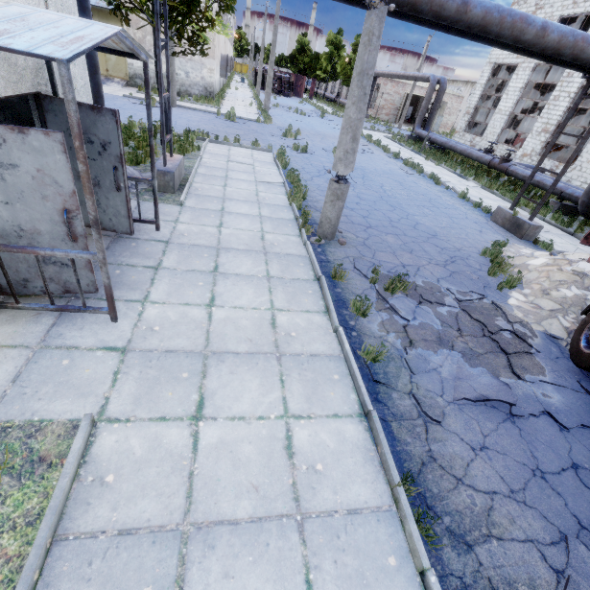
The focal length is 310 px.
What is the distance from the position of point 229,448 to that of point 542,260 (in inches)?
361

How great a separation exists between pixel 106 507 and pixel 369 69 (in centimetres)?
793

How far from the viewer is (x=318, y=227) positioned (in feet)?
25.7

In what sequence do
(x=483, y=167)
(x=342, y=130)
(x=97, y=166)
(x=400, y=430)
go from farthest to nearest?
(x=483, y=167), (x=342, y=130), (x=97, y=166), (x=400, y=430)

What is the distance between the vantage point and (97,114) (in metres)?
4.85

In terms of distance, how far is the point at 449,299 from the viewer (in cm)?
659

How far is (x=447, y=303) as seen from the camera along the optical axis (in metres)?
6.40

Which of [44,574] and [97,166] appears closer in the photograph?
[44,574]

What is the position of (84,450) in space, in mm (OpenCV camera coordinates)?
(-2021, 1493, 2914)

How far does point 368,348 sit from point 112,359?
360cm

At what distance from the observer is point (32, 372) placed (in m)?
3.44

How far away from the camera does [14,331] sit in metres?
3.84

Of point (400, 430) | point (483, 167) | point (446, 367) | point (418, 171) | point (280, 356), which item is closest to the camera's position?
point (400, 430)

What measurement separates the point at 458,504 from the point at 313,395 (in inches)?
73.3

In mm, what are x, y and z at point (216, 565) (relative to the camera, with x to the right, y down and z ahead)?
(-632, 2167, 2435)

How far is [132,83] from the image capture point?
2407 cm

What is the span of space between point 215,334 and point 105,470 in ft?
6.73

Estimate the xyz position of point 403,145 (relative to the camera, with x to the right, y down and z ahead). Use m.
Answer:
(9.03, -12.49, 25.83)

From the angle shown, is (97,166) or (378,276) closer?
(97,166)

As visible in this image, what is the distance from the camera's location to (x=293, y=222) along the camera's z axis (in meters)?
8.41

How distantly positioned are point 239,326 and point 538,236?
41.7 feet

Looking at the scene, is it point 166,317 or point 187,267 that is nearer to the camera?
point 166,317

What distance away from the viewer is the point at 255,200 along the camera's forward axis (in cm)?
917
